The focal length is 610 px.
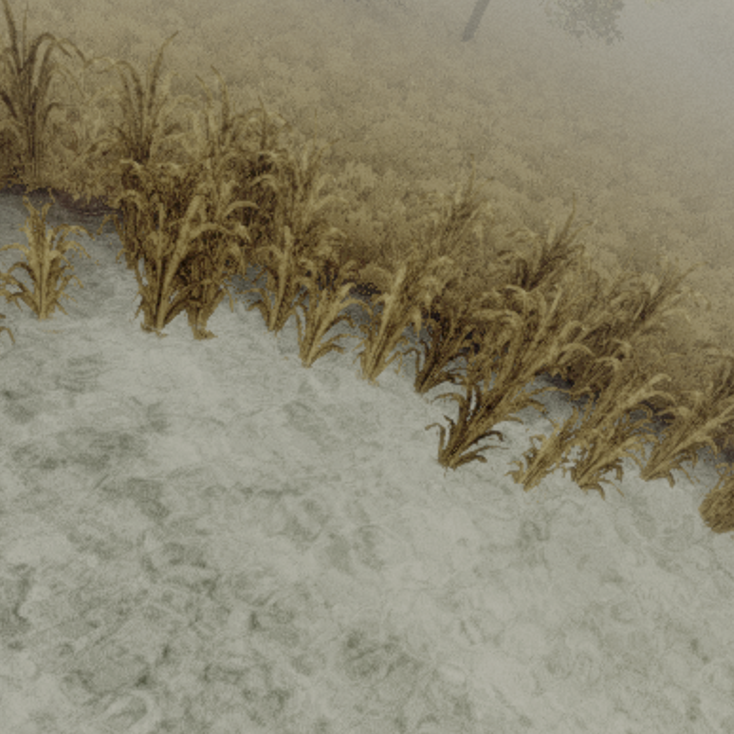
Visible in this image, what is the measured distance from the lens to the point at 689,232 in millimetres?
12836

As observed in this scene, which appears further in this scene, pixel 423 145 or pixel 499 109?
pixel 499 109

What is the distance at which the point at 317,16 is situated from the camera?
56.2ft

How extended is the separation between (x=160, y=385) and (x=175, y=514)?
1404mm

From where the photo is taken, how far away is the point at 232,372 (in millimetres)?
6035

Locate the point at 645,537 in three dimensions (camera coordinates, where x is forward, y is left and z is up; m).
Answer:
(6.23, -2.84, -1.75)

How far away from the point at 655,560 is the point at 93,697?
513 centimetres

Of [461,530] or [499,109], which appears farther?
[499,109]

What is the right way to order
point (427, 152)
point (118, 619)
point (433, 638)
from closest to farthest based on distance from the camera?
point (118, 619)
point (433, 638)
point (427, 152)

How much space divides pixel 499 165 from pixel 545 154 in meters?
2.64

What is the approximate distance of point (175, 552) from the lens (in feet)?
14.7

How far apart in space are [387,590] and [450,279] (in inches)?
174

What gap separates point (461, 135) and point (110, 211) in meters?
7.86

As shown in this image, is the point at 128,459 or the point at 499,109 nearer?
the point at 128,459

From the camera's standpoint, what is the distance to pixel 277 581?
460cm

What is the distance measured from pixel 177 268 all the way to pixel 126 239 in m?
1.12

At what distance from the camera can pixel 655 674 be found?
16.8 ft

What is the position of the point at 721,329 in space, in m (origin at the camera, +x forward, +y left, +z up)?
(9.90, -5.69, 0.60)

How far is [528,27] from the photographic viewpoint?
3173 centimetres

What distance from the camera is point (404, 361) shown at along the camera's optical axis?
7057 mm

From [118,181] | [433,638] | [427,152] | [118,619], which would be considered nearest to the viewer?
[118,619]

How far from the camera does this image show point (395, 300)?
580 centimetres
